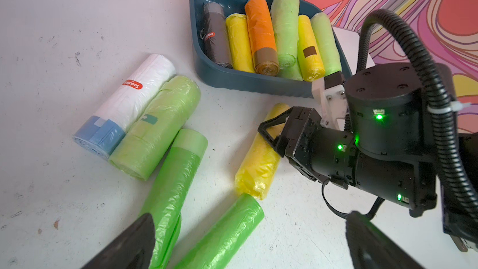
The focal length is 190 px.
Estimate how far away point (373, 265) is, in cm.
7.7
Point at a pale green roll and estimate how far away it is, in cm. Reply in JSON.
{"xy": [158, 125], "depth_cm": 23.7}
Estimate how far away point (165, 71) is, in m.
0.284
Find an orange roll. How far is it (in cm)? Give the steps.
Position in the image: (259, 25)
Edge pixels: (249, 39), (274, 35)
Size in the image = √((274 − 249)² + (39 − 35)²) = 25 px
Real size ≈ 4.5 cm
Depth = focal length × real size ÷ size in the image = 190 × 4.5 ÷ 25 = 34.2 cm
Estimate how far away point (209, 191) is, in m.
0.275
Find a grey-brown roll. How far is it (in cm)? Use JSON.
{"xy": [216, 37], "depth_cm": 35.4}
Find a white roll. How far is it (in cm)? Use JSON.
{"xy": [138, 88], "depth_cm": 25.3}
